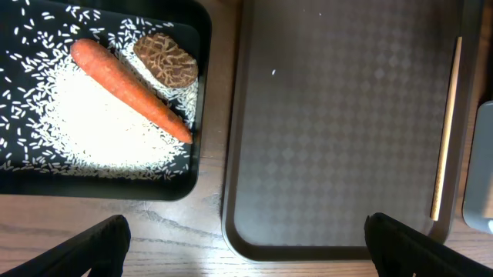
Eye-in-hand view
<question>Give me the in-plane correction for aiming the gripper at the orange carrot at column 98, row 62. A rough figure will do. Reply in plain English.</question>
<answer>Needs 0.13 meters left and 0.04 meters up to point at the orange carrot at column 98, row 62.</answer>
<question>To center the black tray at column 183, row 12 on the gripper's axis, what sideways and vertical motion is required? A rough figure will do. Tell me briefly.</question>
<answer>Move 0.06 meters left and 0.08 meters up.</answer>
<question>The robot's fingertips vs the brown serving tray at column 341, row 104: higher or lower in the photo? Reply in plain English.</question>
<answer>The robot's fingertips are lower in the photo.</answer>
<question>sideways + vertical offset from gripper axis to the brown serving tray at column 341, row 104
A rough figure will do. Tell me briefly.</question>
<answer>It's 0.11 meters right and 0.02 meters down.</answer>
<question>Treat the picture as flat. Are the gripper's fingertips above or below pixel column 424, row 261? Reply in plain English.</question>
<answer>In the picture, the gripper's fingertips are above pixel column 424, row 261.</answer>
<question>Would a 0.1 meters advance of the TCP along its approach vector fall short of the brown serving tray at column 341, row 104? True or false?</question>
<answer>True</answer>
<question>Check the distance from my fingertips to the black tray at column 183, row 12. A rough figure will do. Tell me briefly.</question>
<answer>0.23 meters, roughly.</answer>
